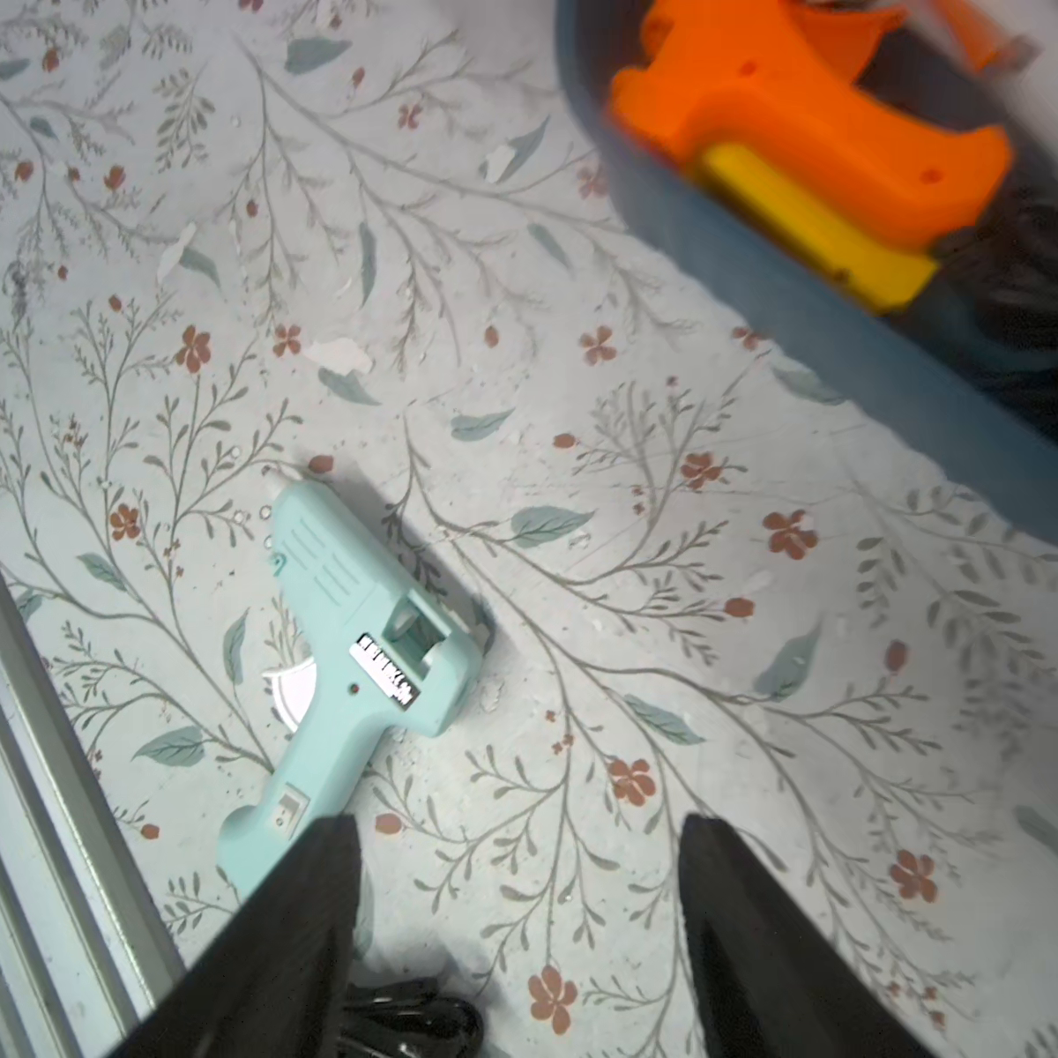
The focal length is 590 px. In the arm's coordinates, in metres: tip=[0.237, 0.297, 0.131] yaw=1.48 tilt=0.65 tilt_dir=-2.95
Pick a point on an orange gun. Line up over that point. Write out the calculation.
Orange gun: at (749, 75)
Going straight down, the gripper lands at: (591, 727)
Error right in the picture ≈ 0.054 m
Error up in the picture ≈ 0.183 m
Picture right, in the arm's axes = (cos(yaw), sin(yaw)) = (cos(1.48), sin(1.48)) = (0.091, 0.996)
Picture up, in the arm's axes = (-sin(yaw), cos(yaw)) = (-0.996, 0.091)
Move = error right × picture right + error up × picture up = 0.054 × (0.091, 0.996) + 0.183 × (-0.996, 0.091) = (-0.177, 0.070) m
Goal = tip + move = (0.237, 0.297) + (-0.177, 0.070) = (0.060, 0.367) m
Distance to move = √((-0.177)² + 0.070²) = 0.190 m
Already lined up (within 0.02 m)? 0.190 ≥ 0.02, so no
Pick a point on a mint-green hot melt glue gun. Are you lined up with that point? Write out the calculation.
Mint-green hot melt glue gun: at (385, 674)
Going straight down, the gripper lands at: (591, 727)
Error right in the picture ≈ -0.068 m
Error up in the picture ≈ 0.018 m
Picture right, in the arm's axes = (cos(yaw), sin(yaw)) = (cos(1.48), sin(1.48)) = (0.091, 0.996)
Picture up, in the arm's axes = (-sin(yaw), cos(yaw)) = (-0.996, 0.091)
Move = error right × picture right + error up × picture up = -0.068 × (0.091, 0.996) + 0.018 × (-0.996, 0.091) = (-0.024, -0.066) m
Goal = tip + move = (0.237, 0.297) + (-0.024, -0.066) = (0.213, 0.231) m
Distance to move = √((-0.024)² + (-0.066)²) = 0.070 m
Lined up (within 0.02 m)? 0.070 ≥ 0.02, so no
